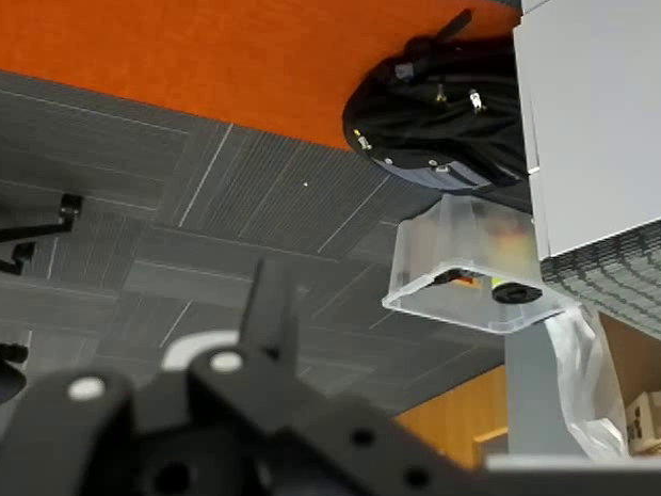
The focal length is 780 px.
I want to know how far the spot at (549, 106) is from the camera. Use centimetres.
Around 125.7 cm.
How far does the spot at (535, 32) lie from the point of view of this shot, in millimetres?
Estimated at 1339 mm.
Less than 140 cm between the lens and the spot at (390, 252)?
no
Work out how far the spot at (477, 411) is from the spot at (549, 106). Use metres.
Around 2.667 m, point to point.
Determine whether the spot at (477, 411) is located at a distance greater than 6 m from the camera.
no
